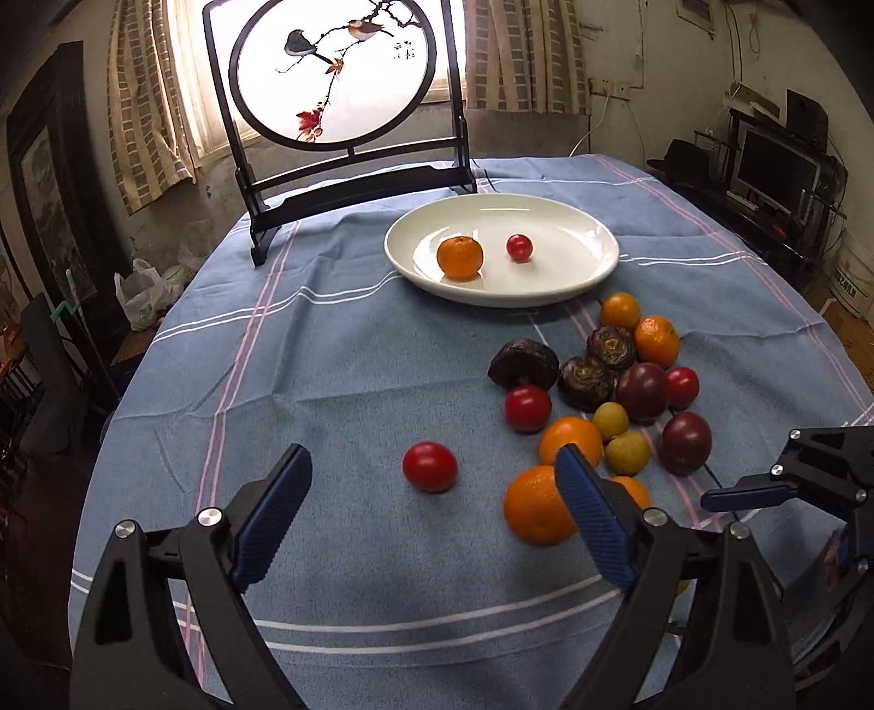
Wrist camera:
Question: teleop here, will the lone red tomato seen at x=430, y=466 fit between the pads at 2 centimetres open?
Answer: No.

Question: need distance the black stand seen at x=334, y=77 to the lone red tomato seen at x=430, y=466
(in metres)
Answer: 0.501

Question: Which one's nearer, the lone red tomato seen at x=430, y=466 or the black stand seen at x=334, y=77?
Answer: lone red tomato

